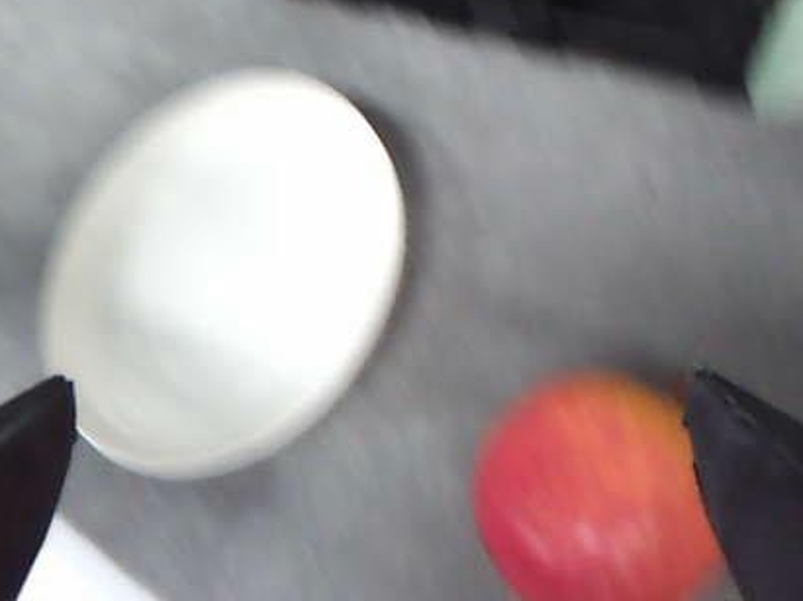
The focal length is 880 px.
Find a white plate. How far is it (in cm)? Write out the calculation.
Position in the image: (228, 267)
Edge pixels: (127, 467), (318, 85)
Span in pixels = √((318 - 127)² + (467 - 85)²) = 427 px
Actual span ≈ 20.1 cm
Distance = focal length × actual span / span in pixels = 880 × 20.1 / 427 = 41.4 cm
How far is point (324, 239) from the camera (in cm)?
42.8
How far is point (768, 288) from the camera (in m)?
0.333
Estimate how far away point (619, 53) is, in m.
0.392
